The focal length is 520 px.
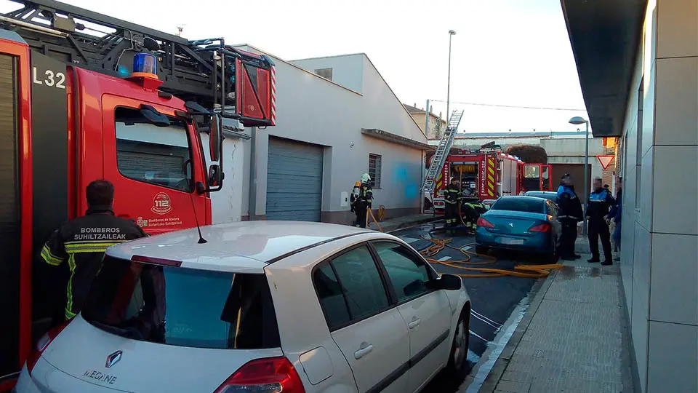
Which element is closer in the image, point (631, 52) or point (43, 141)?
point (43, 141)

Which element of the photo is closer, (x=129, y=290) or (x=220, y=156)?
(x=129, y=290)

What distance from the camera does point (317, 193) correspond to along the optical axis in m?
16.5

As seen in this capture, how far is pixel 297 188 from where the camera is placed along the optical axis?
15.5 m

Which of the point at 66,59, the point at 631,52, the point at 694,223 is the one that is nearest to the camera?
the point at 694,223

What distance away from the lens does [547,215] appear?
10.9 metres

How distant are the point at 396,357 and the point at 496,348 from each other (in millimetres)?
2731

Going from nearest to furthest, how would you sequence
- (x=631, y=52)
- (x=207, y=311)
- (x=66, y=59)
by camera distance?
(x=207, y=311) → (x=66, y=59) → (x=631, y=52)

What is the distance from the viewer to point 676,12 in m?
3.42

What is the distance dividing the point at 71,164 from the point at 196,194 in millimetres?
1228

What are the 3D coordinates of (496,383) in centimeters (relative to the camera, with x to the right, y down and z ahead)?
(126, 160, 446)

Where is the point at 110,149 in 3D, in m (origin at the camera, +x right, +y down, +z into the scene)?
(-1.87, -0.37, 4.09)

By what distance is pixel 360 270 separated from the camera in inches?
129

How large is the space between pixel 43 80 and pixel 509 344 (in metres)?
4.85

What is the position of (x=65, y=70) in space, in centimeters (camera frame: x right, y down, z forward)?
(-205, -91, 376)

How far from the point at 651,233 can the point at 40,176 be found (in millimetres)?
4086

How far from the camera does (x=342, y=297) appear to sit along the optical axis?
296cm

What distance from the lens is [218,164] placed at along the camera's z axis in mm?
4941

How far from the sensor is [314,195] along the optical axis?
16344 mm

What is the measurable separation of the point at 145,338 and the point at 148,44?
379 cm

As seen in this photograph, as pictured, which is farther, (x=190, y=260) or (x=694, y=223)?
(x=694, y=223)

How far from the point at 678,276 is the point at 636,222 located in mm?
1447

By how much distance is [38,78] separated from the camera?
354cm
